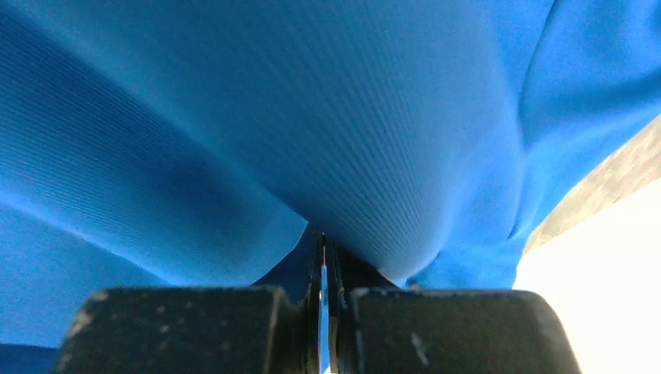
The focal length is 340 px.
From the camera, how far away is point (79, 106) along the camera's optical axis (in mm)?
97

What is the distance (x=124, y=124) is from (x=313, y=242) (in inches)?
2.77

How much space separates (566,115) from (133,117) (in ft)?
0.710

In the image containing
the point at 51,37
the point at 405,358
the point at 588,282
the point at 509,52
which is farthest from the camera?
the point at 588,282

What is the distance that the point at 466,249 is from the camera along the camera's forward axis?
0.258 m

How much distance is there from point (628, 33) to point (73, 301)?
29.0cm

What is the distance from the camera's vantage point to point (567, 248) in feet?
1.426

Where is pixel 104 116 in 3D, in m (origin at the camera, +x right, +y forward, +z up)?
(-0.067, 0.101, 0.022)

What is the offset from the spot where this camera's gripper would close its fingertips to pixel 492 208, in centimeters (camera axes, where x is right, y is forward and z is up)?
(10.9, 7.1, 0.3)

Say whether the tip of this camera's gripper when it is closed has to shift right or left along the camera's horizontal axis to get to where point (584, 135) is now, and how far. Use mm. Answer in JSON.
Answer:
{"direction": "right", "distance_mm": 157}

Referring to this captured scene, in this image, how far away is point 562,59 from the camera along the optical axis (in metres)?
0.170

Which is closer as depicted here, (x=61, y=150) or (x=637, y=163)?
(x=61, y=150)

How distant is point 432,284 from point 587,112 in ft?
0.552

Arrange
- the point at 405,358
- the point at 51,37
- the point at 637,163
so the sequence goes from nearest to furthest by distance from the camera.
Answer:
the point at 405,358 → the point at 51,37 → the point at 637,163

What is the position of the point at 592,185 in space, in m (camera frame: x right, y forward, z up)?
(0.283, 0.359, 0.003)

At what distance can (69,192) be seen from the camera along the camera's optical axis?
109 millimetres

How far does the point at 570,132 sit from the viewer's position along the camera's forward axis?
200 millimetres

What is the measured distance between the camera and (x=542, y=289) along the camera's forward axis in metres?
0.422

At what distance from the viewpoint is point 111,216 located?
12.0 centimetres

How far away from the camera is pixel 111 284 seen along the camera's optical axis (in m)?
0.156

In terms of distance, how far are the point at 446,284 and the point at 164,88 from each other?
0.865ft

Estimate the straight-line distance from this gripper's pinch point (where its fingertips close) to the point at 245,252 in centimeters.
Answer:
3.8

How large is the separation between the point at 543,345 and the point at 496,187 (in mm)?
197

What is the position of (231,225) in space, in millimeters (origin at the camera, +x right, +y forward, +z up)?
(-41, 141, -16)

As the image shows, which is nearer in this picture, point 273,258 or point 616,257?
point 273,258

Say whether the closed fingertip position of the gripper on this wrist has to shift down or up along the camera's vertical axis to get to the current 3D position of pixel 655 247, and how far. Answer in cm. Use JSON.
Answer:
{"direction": "down", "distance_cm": 5.5}

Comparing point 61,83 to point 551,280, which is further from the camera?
point 551,280
